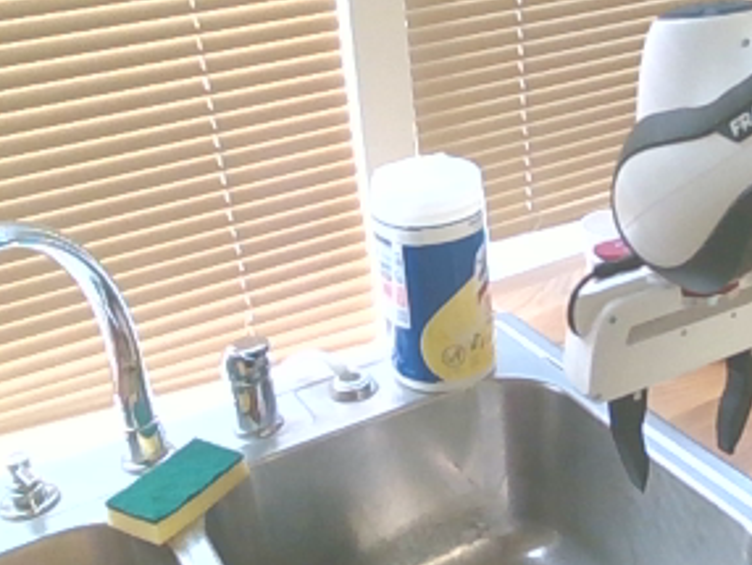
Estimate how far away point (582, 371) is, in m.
0.692
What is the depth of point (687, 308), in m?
0.713
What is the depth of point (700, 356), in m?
0.732
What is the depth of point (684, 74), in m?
0.630
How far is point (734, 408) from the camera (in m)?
0.786
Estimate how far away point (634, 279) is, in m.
0.695
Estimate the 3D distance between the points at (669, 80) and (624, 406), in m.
0.236
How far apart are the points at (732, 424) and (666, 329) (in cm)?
13.5
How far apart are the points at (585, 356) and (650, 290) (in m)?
0.062
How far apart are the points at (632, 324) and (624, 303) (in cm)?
2.1
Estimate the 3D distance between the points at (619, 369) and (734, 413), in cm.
14.2
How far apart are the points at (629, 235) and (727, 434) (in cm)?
30.4
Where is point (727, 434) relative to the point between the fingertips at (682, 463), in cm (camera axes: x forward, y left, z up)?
1.0, -3.7, 2.0
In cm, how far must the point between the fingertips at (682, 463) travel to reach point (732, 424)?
4.9
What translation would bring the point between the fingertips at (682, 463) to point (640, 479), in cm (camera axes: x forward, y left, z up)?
-3.4, 3.7, -0.4
